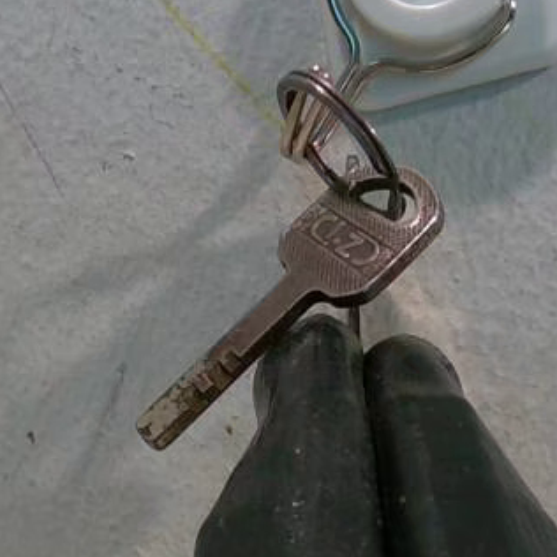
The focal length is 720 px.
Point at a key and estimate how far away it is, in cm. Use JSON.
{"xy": [344, 249], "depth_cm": 11.2}
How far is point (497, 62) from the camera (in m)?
0.11
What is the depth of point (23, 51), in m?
0.14
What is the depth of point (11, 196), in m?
0.15
